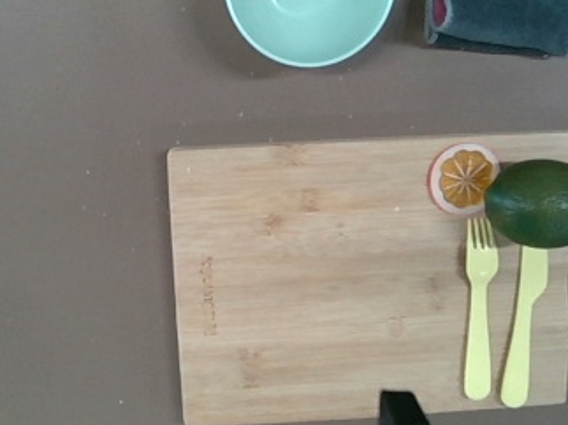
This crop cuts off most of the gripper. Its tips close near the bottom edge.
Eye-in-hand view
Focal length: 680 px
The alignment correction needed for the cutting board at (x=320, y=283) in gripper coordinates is 3.5 inches right and 3.4 inches down.
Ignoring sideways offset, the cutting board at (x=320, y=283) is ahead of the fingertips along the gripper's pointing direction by 14.9 inches.
